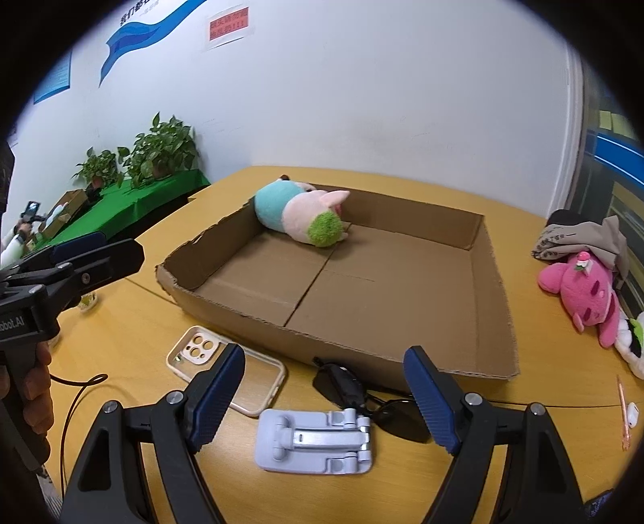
**Question:** Tell me the distance from the viewpoint to the spot at (354, 171). Answer in metres. Answer in JSON.
**Answer:** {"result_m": 0.893}

**Question:** For this image, determine the depth of the spot at (132, 394). Answer in metres. Answer in JSON.
**Answer:** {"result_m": 0.218}

**Question:** Tell me the distance between the camera and the spot at (285, 385). Answer in metres. Answer in JSON.
**Answer:** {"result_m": 0.252}

**Question:** Compute the depth of the spot at (228, 205) in camera coordinates. Answer in metres. Answer in JSON.
**Answer:** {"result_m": 0.646}

**Question:** What distance is the spot at (168, 285) from the camera at? Answer in metres. Answer in JSON.
**Answer:** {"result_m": 0.270}

**Question:** What's the distance to the spot at (498, 385) from the camera position? Answer in metres. Answer in JSON.
**Answer:** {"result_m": 0.172}

